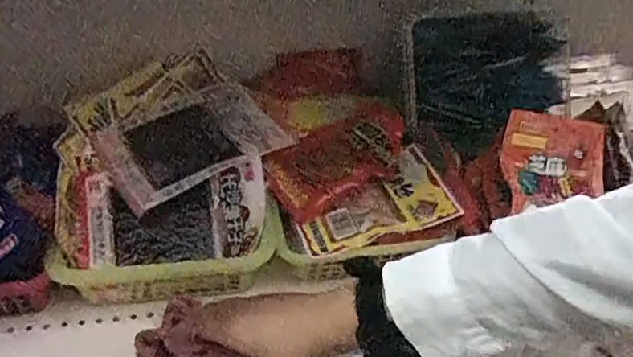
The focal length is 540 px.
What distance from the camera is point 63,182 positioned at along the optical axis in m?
0.52

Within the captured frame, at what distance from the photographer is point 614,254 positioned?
0.28 m

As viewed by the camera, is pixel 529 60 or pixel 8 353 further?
pixel 529 60

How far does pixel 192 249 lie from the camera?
510mm

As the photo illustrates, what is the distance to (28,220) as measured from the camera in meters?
0.48

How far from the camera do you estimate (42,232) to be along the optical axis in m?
0.48

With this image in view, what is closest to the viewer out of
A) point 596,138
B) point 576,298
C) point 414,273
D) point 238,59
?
point 576,298

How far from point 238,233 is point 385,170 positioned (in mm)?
161

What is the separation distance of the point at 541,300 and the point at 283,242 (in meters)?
0.26

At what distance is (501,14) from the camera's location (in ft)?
1.71

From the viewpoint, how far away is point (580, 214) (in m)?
0.30

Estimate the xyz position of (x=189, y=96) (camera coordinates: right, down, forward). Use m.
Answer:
(-0.146, -0.094, 0.621)

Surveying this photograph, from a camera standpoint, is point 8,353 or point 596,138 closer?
point 8,353

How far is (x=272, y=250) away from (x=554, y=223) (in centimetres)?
25.9

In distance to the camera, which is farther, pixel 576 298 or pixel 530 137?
pixel 530 137

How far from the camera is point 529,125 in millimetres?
511

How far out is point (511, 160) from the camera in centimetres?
51.7

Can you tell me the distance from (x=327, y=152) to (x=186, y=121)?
15.8cm

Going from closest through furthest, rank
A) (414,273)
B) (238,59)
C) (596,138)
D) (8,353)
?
(414,273) < (8,353) < (596,138) < (238,59)

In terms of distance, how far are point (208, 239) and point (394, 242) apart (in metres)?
0.17

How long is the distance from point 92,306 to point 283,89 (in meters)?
0.31

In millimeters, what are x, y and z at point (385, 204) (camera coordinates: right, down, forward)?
(67, 25, 527)

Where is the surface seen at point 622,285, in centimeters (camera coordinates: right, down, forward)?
(15.7, 5.5, 27.7)
